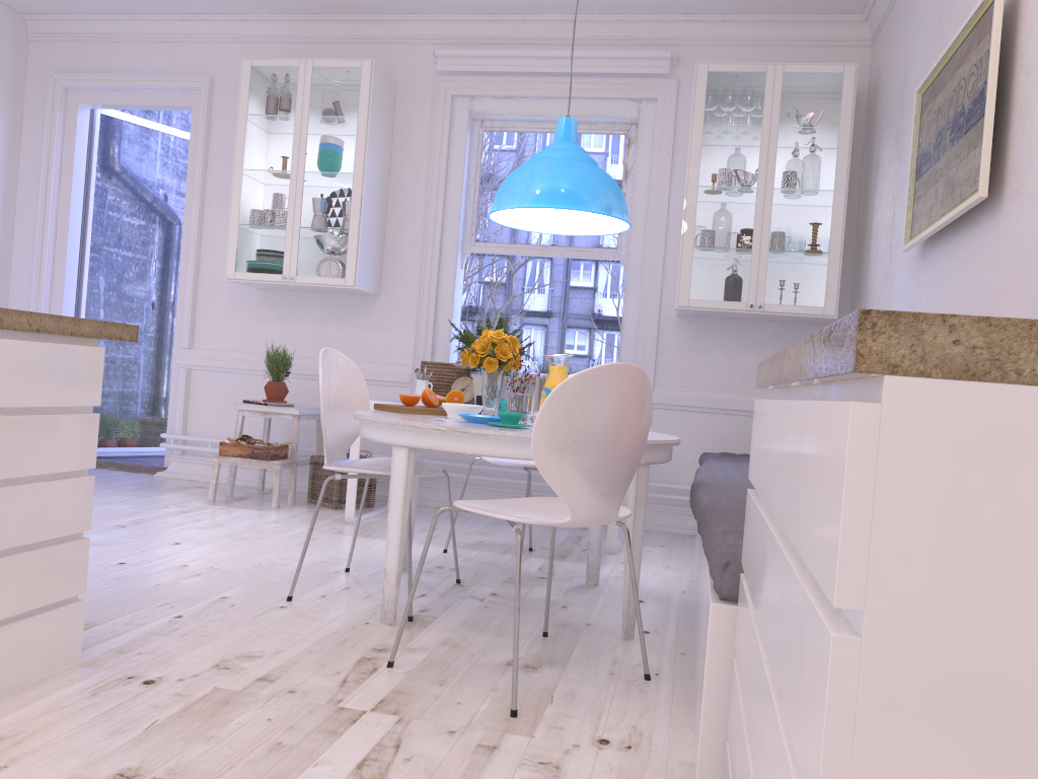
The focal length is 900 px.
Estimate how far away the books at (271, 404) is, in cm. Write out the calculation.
Edges: (242, 400), (294, 405)
True size: about 30.0 cm
Size in pixels = sqrt((294 - 242)^2 + (405 - 400)^2) = 52 px
Depth = focal length * true size / size in pixels = 900 * 30.0 / 52 = 519.2 cm
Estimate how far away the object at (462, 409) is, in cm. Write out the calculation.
Edges: (441, 406), (483, 409)
True size: about 14.9 cm
Size in pixels = sqrt((483 - 441)^2 + (409 - 406)^2) = 42 px
Depth = focal length * true size / size in pixels = 900 * 14.9 / 42 = 319.3 cm
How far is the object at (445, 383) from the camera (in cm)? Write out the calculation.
Edges: (421, 362), (471, 399)
True size: about 35.6 cm
Size in pixels = sqrt((471 - 421)^2 + (399 - 362)^2) = 62 px
Depth = focal length * true size / size in pixels = 900 * 35.6 / 62 = 516.8 cm
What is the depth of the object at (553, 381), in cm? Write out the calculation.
Edges: (548, 355), (541, 408)
True size: about 20.0 cm
Size in pixels = sqrt((548 - 541)^2 + (408 - 355)^2) = 53 px
Depth = focal length * true size / size in pixels = 900 * 20.0 / 53 = 339.6 cm
